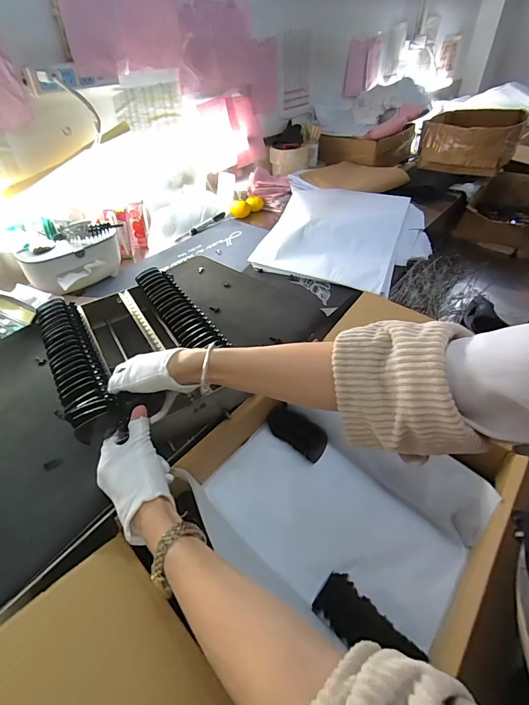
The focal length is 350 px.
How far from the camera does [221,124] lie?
96.2 centimetres

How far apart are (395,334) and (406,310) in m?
0.37

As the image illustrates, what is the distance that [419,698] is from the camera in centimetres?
22.3

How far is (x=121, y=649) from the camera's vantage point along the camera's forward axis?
35.9cm

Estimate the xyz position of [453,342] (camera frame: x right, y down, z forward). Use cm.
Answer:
(16.4, -1.5, 32.8)

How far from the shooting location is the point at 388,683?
0.23 metres

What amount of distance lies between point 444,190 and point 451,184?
40 millimetres

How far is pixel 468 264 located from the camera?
3.606 ft

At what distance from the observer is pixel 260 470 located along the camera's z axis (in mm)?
581

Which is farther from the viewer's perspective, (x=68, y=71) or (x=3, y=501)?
(x=68, y=71)

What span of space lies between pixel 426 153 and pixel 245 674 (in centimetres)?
140.1

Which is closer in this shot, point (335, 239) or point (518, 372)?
point (518, 372)

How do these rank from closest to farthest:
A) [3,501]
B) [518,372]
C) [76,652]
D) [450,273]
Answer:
[518,372], [76,652], [3,501], [450,273]

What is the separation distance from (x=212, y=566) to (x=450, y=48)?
2896 mm

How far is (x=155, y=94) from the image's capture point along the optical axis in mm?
787

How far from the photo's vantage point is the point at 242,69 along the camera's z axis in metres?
0.92

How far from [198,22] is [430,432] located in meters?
1.07

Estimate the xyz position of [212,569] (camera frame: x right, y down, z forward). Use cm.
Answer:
(-4.7, 17.4, 33.1)

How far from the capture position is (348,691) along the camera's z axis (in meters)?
0.23

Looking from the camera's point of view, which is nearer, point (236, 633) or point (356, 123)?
point (236, 633)

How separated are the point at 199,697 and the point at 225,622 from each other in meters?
0.12

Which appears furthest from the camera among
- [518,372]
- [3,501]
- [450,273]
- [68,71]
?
[450,273]

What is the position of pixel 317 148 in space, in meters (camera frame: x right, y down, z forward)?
(0.197, -0.778, 1.216)
